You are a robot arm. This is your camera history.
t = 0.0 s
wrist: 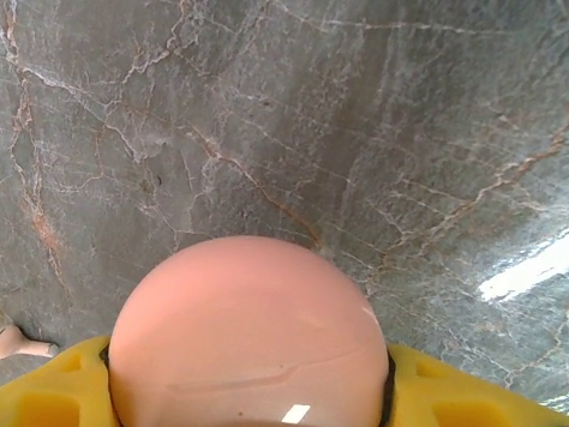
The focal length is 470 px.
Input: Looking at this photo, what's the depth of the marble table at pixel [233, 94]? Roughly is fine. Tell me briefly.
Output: Close to 0.10 m.
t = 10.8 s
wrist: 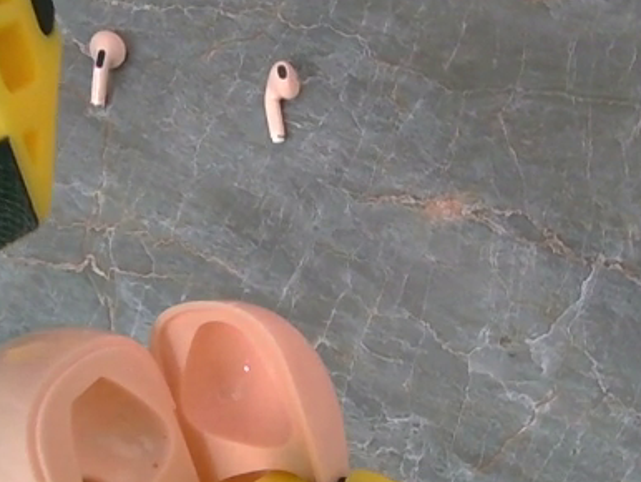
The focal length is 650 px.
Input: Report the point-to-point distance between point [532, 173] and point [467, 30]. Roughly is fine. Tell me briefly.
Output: Around 0.07 m.
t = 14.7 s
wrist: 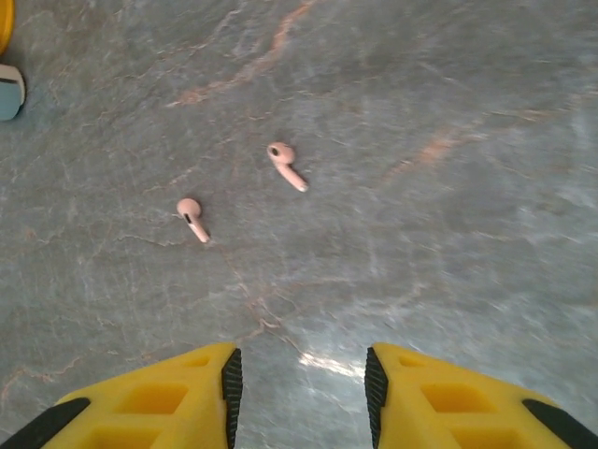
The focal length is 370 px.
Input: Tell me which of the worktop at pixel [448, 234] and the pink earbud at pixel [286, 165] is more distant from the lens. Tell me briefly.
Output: The pink earbud is deeper.
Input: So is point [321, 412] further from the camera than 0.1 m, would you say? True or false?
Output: true
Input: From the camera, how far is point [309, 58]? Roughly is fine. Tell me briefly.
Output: About 0.21 m.
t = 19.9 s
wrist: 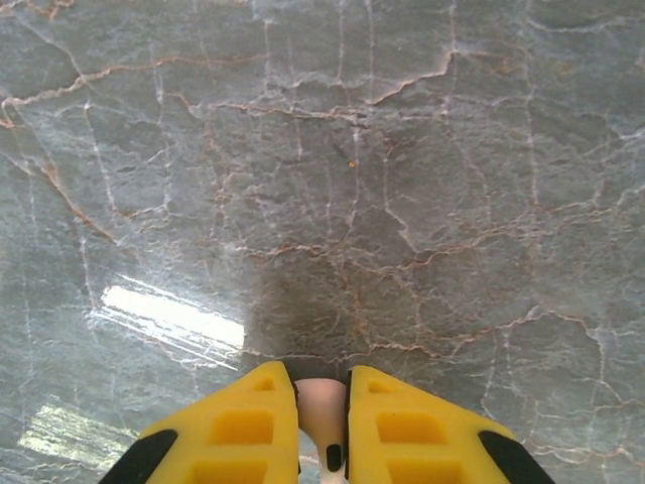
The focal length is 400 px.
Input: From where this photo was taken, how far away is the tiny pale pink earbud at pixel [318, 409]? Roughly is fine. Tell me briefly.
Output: 0.09 m, roughly.
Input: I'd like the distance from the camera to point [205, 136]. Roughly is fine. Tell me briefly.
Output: About 0.08 m from the camera.
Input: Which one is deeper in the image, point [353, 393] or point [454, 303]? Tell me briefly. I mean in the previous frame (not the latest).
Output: My answer is point [353, 393].
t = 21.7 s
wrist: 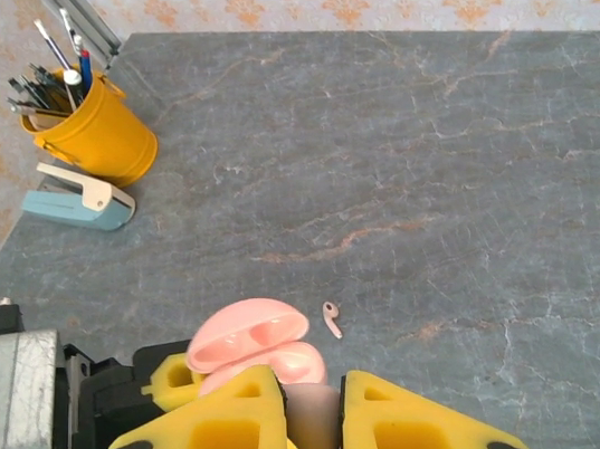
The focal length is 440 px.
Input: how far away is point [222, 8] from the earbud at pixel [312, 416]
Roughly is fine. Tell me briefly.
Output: 0.61 m or so.
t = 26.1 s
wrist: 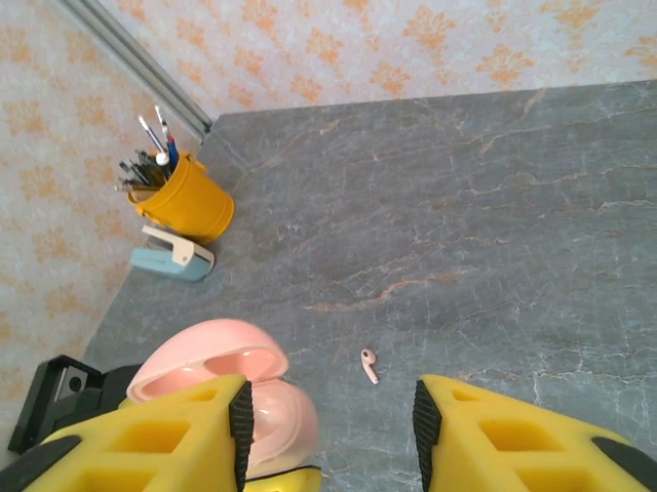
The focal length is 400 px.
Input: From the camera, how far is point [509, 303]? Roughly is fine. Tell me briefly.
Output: Roughly 0.36 m from the viewpoint.
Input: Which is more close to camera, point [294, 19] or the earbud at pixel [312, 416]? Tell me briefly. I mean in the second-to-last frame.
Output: The earbud at pixel [312, 416], by the look of it.
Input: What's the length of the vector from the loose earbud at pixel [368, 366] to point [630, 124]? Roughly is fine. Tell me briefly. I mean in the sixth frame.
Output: Looks like 0.35 m.
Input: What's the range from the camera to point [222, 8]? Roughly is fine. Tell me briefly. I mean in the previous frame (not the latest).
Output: The camera is 0.59 m from point [222, 8].
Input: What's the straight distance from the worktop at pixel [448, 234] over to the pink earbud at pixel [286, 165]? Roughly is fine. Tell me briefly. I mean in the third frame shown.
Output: Looks like 0.10 m.
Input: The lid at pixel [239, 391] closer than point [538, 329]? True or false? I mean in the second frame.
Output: true
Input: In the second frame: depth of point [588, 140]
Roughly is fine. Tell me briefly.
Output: Close to 0.26 m.
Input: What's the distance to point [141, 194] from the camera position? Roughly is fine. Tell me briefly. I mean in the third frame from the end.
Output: Maybe 0.09 m.
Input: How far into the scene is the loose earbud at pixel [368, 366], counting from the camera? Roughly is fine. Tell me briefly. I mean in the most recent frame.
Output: Estimated at 0.39 m.
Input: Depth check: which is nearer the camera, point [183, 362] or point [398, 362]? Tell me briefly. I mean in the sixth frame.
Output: Should be point [183, 362].
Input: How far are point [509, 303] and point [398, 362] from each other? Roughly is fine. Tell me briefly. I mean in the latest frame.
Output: 0.12 m
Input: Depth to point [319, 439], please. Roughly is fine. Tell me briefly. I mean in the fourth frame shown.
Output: Point [319, 439] sits about 0.09 m away.
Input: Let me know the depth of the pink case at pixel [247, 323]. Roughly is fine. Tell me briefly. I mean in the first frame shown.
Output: Looks like 0.07 m.
